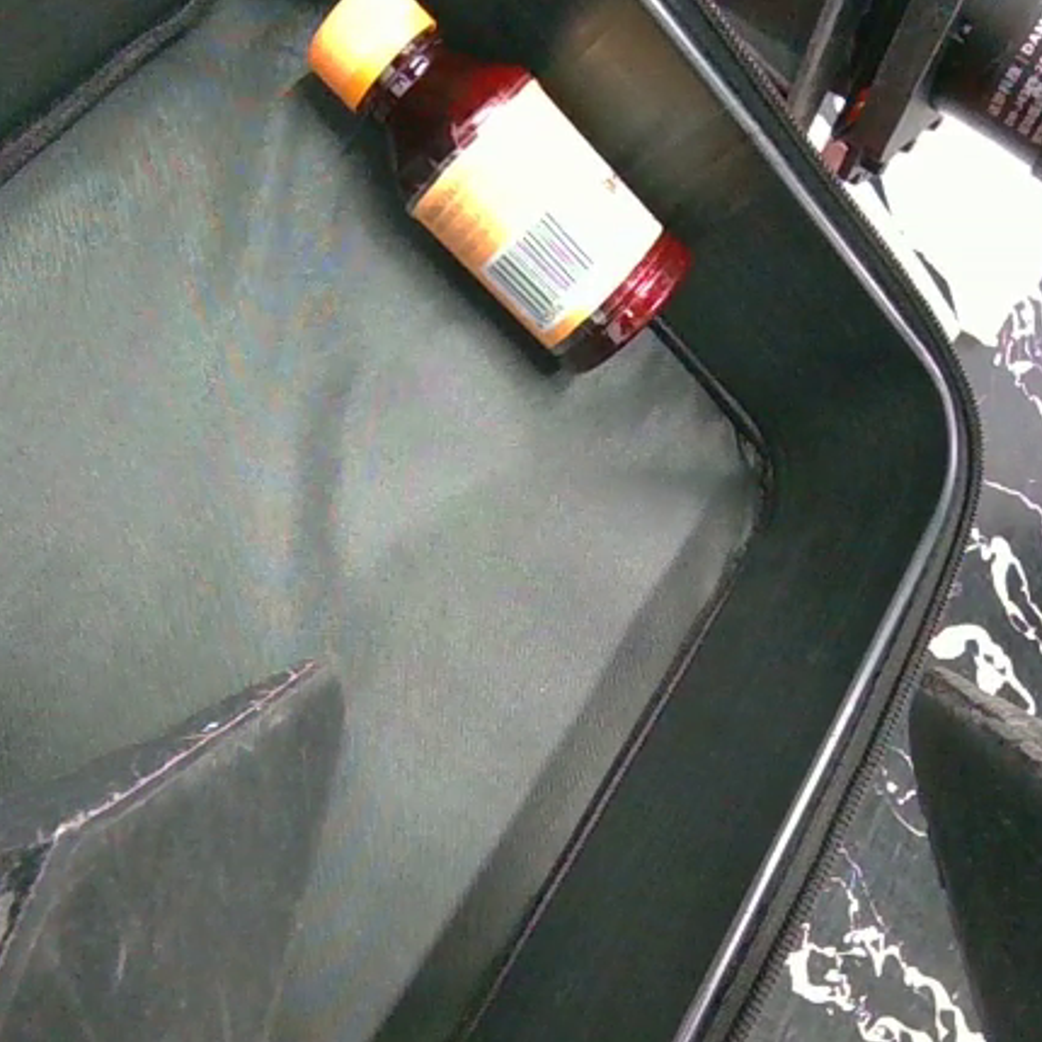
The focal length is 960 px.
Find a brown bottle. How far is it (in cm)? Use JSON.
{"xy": [502, 180], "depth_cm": 22.4}
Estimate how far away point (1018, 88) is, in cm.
22.6
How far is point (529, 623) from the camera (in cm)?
26.4
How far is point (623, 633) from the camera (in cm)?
28.1
